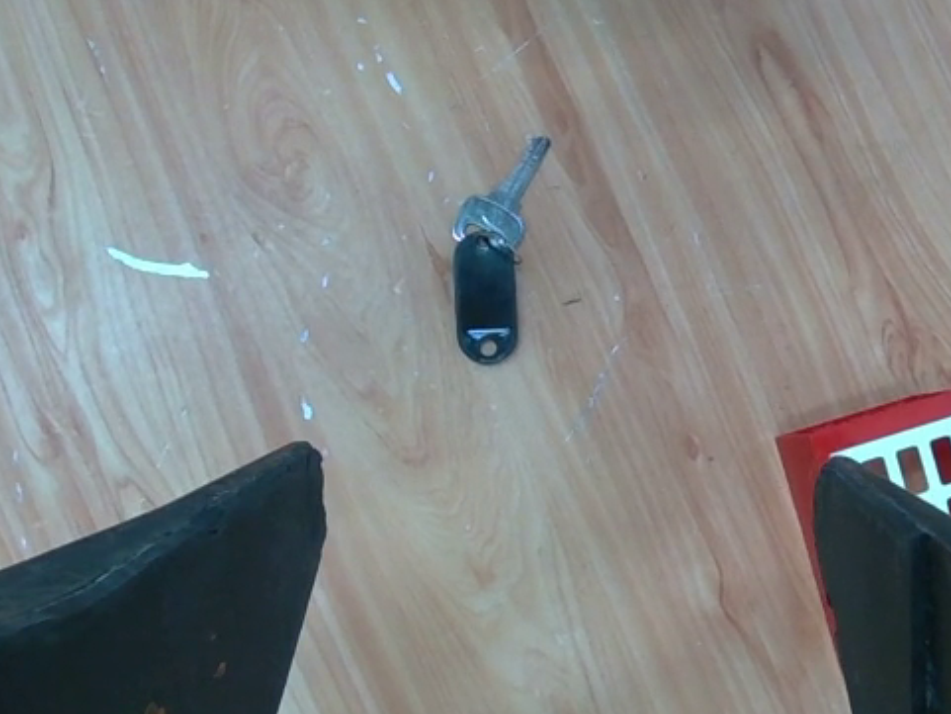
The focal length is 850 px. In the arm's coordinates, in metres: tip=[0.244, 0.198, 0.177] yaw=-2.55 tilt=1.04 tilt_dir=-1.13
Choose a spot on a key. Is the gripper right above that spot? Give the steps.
Key: at (489, 214)
Where the gripper would land: (483, 479)
Offset right in the image ≈ 0.000 m
Offset up in the image ≈ 0.097 m
Image right, in the arm's axes = (cos(yaw), sin(yaw)) = (cos(-2.55), sin(-2.55)) = (-0.830, -0.558)
Image up, in the arm's axes = (-sin(yaw), cos(yaw)) = (0.558, -0.830)
Move = offset right × image right + offset up × image up = 0.000 × (-0.830, -0.558) + 0.097 × (0.558, -0.830) = (0.054, -0.081) m
New position = tip + move = (0.244, 0.198) + (0.054, -0.081) = (0.298, 0.117) m
Length of the move = √(0.054² + (-0.081)²) = 0.097 m
Lined up (within 0.02 m)? 0.097 ≥ 0.02, so no
